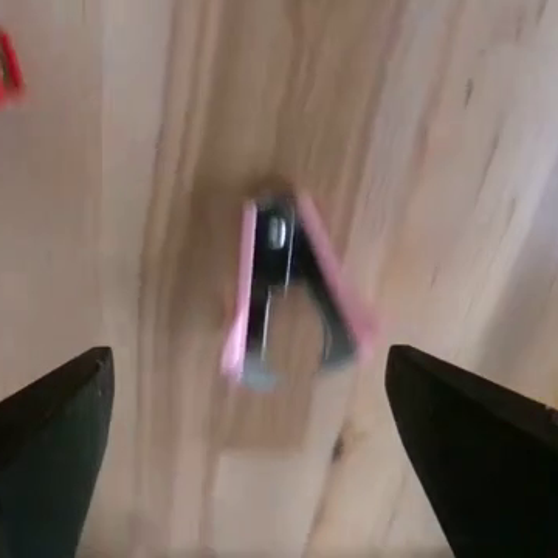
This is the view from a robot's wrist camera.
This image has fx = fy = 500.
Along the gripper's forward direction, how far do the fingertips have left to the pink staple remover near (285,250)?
Looks like 5.1 centimeters.
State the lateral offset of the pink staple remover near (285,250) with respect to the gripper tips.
Looks like 1.2 centimeters to the right.
